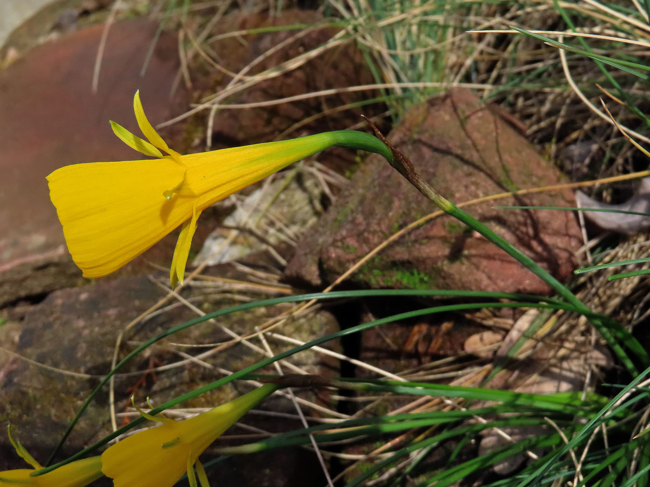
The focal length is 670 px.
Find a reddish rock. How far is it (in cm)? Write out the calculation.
Position in the image: (444, 243)
Endpoints: (299, 245), (556, 183)
Size in the image = √((556 − 299)² + (245 − 183)²) = 264 px
True size ≈ 5.2 cm
Depth = focal length × true size / size in the image = 670 × 5.2 / 264 = 13.2 cm
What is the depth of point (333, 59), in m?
0.175
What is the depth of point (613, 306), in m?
0.124
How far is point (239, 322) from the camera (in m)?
0.141
